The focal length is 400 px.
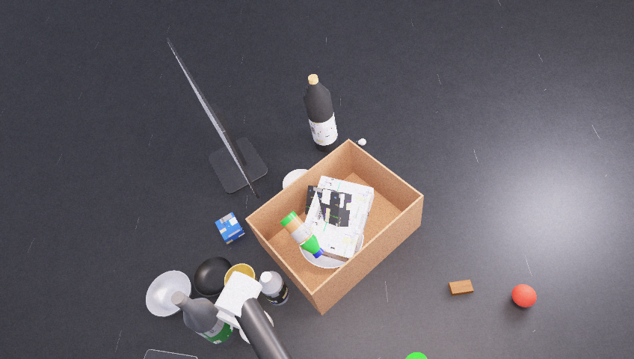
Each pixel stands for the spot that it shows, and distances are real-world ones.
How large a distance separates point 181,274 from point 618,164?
4.537 feet

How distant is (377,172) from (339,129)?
34.7cm

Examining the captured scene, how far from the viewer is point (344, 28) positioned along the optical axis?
6.042 feet

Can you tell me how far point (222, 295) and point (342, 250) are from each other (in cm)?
38.5

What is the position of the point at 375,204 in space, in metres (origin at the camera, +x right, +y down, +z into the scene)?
(0.189, 0.080, 1.272)

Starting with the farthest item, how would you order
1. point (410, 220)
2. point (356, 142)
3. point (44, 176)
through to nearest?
point (44, 176)
point (356, 142)
point (410, 220)

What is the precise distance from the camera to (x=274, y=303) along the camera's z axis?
112.0cm

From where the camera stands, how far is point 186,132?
1.607 meters

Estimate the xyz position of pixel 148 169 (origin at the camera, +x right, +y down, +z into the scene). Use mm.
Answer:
(-649, -39, 1524)

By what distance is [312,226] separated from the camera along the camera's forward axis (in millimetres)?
1109

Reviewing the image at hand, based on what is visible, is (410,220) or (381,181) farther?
(381,181)

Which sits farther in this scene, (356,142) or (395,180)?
(356,142)

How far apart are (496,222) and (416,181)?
0.272 m

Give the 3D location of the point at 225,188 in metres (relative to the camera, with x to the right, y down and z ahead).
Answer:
(-0.324, 0.030, 1.399)

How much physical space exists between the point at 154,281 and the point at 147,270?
0.316 ft

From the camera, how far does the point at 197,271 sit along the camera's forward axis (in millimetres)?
1214

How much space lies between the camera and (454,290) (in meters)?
1.064

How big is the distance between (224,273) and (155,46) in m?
1.350

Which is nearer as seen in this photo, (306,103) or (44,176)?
(306,103)

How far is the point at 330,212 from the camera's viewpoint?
42.67 inches

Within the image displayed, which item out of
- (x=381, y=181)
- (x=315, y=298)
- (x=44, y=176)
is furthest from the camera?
(x=44, y=176)

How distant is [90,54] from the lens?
2.055 meters

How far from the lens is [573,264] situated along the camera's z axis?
1071mm
